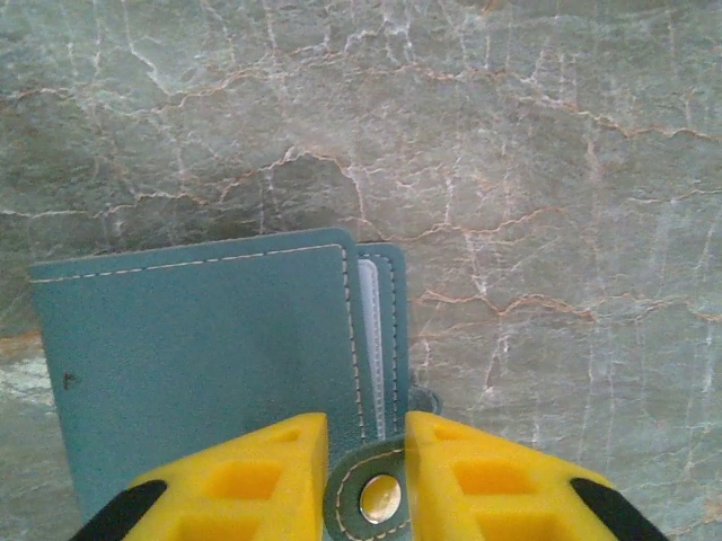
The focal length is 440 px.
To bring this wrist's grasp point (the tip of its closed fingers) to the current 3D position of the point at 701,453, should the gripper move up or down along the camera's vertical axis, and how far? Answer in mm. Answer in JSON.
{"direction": "down", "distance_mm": 29}

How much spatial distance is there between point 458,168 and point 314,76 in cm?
4.4

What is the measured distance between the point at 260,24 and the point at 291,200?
42mm

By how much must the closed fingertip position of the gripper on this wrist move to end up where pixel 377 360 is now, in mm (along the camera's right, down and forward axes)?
(2, -13, 13)

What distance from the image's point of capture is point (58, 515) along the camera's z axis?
0.370 feet

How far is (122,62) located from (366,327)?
3.25 inches

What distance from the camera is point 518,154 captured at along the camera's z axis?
12.1cm

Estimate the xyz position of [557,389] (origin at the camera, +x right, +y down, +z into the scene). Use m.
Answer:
(0.059, 0.038, 0.135)

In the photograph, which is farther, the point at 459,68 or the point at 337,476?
the point at 459,68

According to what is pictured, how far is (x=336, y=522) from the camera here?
92mm

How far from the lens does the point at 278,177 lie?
0.110 metres

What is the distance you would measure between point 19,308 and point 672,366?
0.615 ft

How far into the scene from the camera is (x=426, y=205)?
0.118m

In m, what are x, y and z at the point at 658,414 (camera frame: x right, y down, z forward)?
(0.097, 0.049, 0.144)

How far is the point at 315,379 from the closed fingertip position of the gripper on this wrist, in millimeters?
16

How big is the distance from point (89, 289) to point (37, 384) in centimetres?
4.1

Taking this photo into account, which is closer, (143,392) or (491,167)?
(143,392)

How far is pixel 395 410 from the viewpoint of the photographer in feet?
0.369

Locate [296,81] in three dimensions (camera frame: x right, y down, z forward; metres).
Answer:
(-0.017, -0.045, 0.107)

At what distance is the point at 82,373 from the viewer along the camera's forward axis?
0.293 feet

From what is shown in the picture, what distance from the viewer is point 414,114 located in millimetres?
114

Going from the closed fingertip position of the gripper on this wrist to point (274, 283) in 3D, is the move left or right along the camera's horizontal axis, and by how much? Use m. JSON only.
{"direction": "left", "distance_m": 0.019}

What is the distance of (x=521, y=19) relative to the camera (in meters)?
0.115

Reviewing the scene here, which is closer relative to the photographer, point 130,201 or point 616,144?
point 130,201
